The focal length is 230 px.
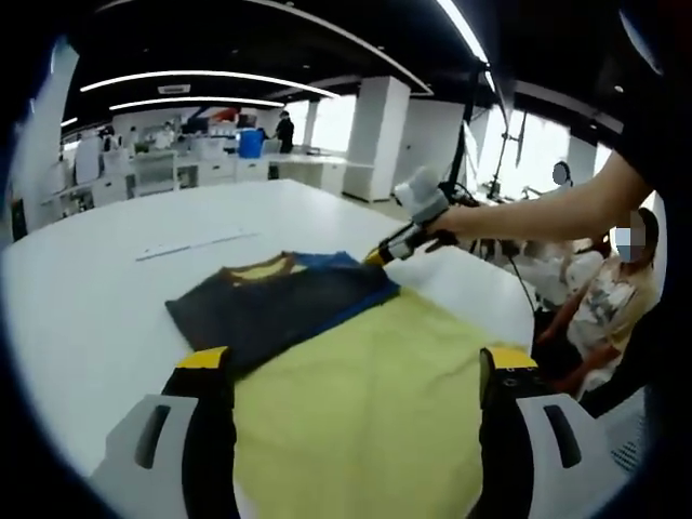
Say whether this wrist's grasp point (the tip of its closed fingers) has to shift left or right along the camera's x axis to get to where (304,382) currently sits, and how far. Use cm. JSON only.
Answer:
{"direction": "left", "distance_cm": 4.7}

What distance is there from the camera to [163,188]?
147.9 centimetres

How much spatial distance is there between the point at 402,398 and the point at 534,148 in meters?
4.609

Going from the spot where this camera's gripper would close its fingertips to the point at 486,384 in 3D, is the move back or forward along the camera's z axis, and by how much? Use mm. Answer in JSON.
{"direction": "back", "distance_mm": 45}

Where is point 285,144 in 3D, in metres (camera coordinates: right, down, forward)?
(-1.381, -2.179, 4.045)

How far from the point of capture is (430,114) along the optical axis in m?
4.125

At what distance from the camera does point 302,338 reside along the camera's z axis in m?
0.243

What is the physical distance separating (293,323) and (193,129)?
646.5 centimetres

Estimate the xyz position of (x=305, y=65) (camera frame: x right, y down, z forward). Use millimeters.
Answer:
(-1038, -3907, 3476)

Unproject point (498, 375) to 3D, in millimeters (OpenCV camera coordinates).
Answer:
(60, 51, 72)

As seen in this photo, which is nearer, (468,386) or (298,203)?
(468,386)

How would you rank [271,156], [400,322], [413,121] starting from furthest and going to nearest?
[413,121] > [271,156] > [400,322]

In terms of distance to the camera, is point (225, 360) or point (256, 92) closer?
point (225, 360)

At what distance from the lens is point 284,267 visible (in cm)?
37.0

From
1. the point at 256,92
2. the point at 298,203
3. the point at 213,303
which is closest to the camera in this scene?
the point at 213,303

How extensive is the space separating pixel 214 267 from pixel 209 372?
31.5cm

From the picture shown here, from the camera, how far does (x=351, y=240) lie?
53.1 cm

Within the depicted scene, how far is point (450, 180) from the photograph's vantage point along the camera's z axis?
0.780 metres

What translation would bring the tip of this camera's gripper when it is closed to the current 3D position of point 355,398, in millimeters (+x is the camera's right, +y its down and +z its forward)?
(2, 87, 63)

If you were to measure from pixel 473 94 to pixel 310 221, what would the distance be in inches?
30.15

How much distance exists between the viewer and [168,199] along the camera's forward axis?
0.608 m

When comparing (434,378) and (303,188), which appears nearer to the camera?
(434,378)

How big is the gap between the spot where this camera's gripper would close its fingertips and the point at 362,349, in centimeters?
13.8

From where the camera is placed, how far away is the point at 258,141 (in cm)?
225.5

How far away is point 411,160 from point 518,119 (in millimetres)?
2564

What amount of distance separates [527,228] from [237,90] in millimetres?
7182

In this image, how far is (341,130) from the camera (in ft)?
16.510
